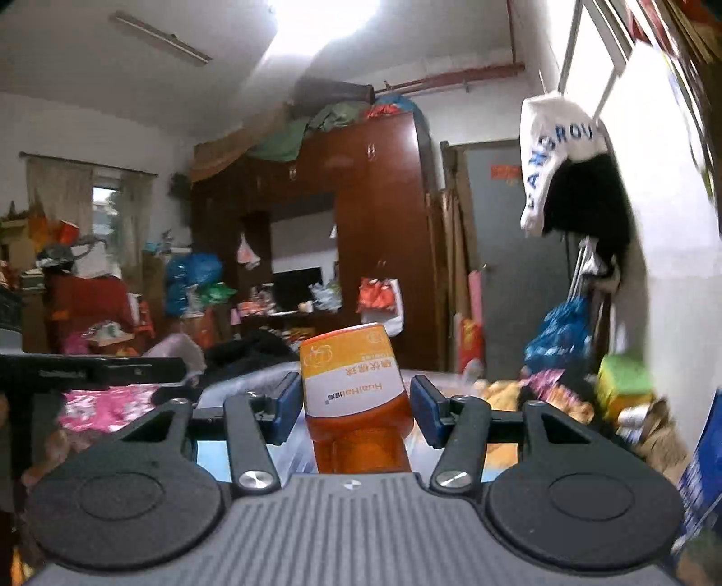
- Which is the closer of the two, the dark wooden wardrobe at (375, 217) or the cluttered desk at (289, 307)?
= dark wooden wardrobe
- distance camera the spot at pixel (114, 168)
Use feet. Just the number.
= 9.2
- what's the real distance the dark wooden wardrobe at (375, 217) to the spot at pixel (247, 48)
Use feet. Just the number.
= 6.6
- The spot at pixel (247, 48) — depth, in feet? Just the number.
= 7.5
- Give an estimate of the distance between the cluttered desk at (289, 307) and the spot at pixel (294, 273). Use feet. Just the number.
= 1.1
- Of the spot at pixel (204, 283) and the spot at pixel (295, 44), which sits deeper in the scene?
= spot at pixel (204, 283)
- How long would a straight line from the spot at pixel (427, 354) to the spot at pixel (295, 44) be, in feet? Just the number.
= 9.6
